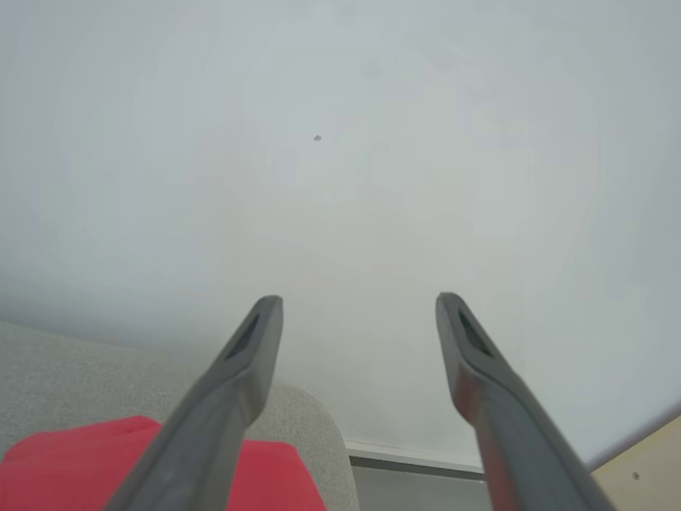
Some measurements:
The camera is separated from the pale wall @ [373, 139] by 0.38 m.
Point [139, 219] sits 0.40 m from the camera.
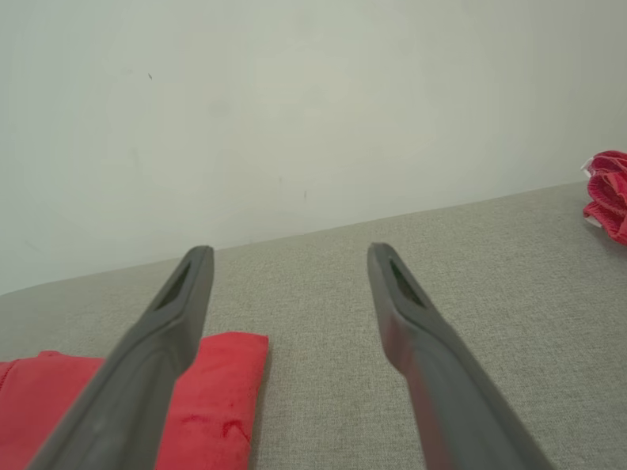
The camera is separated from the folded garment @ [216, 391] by 0.24 m.
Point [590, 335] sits 0.24 m from the camera.
